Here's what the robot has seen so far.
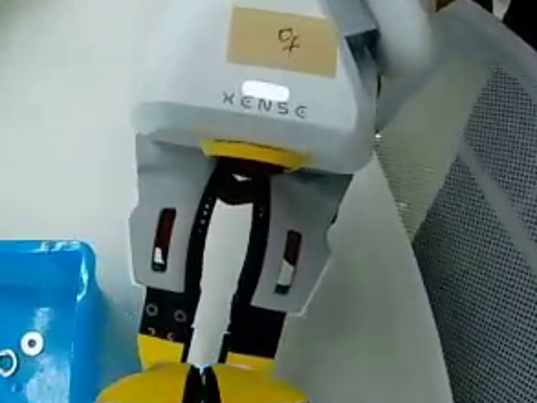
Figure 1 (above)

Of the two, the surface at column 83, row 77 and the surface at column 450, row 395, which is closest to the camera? The surface at column 450, row 395
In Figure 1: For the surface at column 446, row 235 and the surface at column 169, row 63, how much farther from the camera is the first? 9.9 in
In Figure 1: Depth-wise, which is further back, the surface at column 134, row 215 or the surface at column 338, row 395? The surface at column 338, row 395
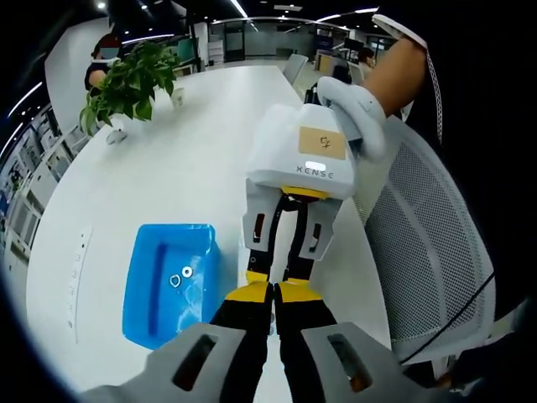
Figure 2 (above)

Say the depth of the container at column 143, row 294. 6.8 in
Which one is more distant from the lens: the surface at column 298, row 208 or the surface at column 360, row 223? The surface at column 360, row 223
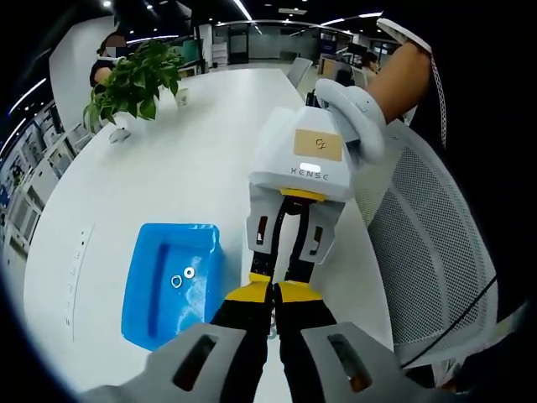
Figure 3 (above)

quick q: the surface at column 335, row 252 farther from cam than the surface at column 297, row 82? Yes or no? No
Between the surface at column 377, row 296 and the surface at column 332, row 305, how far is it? 2.9 in
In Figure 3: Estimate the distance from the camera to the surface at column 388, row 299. 8.9 in
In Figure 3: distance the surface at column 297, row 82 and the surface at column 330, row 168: 41.0 in
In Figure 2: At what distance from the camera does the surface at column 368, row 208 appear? 13.3 in
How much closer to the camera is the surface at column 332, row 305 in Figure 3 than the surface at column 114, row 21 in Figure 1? 9.8 in
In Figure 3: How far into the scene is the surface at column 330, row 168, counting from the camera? 3.3 in
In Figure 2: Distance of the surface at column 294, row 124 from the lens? 3.4 in
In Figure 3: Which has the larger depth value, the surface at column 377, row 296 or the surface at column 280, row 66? The surface at column 280, row 66
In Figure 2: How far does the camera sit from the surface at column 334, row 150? 3.3 in
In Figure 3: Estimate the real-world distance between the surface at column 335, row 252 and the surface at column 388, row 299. 5.8 in
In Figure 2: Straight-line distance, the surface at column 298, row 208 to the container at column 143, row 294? 9.3 in
